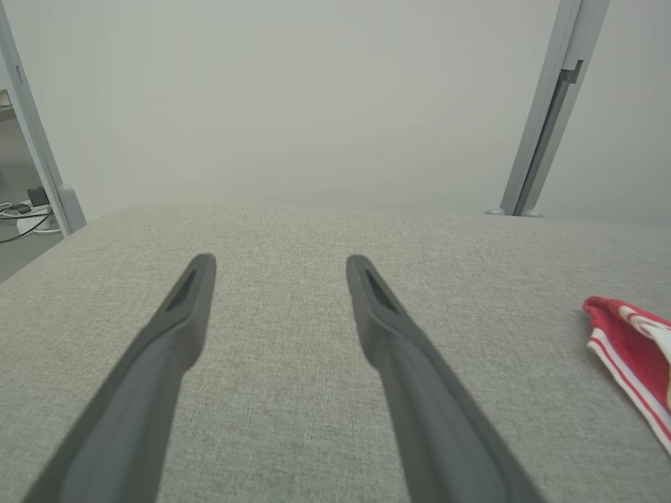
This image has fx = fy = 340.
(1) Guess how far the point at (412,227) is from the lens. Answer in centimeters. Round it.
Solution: about 38cm
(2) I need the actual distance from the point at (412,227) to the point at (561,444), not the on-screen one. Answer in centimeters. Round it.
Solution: about 24cm
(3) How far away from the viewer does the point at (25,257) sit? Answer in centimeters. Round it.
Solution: about 94cm
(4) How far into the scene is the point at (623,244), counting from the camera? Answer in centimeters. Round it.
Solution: about 36cm
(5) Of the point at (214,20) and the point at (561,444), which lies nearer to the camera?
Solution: the point at (561,444)
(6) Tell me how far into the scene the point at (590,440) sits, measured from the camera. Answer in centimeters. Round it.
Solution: about 19cm
